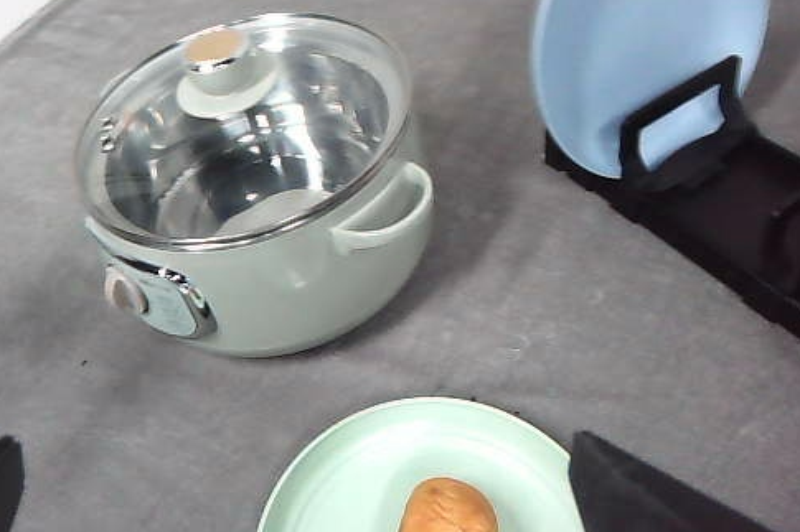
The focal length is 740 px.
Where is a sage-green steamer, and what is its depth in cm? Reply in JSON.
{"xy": [251, 183], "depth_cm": 61.1}
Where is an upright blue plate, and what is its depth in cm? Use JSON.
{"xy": [645, 20], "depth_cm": 53.8}
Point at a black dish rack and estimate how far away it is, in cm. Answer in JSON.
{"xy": [728, 201], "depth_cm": 53.6}
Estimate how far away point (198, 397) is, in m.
0.542
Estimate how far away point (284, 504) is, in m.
0.452
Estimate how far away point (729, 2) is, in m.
0.544
